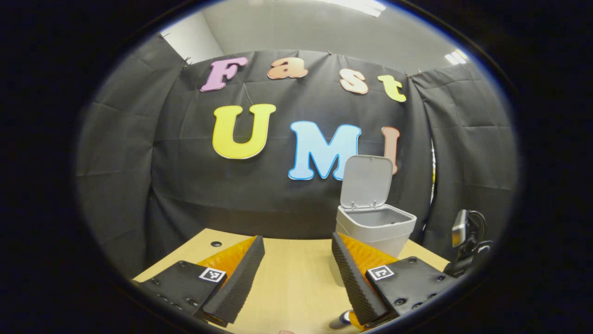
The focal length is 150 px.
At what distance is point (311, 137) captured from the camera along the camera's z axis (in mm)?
748

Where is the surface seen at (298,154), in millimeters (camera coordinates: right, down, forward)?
(22, -94, 744)

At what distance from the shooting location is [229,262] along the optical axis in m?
0.082

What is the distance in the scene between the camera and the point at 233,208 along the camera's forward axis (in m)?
0.727

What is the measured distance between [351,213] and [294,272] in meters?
0.343

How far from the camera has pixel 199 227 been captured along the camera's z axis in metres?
0.710

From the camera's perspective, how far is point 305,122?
0.743 m

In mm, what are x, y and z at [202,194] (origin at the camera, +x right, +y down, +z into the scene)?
(-515, 146, 707)

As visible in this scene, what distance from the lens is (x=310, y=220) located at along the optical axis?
0.764 meters

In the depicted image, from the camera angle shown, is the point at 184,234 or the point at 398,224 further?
the point at 184,234

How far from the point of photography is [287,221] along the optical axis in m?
0.755

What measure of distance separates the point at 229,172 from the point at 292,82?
2.252ft

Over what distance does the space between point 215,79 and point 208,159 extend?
62.7 centimetres

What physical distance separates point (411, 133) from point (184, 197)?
5.323 ft

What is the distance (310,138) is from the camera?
748mm

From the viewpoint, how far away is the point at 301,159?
2.449ft

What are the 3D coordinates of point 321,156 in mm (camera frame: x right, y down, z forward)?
(143, -85, 755)

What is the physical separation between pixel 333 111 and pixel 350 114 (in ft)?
0.362

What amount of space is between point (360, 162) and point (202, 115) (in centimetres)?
87.3

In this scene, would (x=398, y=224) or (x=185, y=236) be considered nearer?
(x=398, y=224)

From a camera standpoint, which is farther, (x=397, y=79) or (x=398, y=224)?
(x=397, y=79)
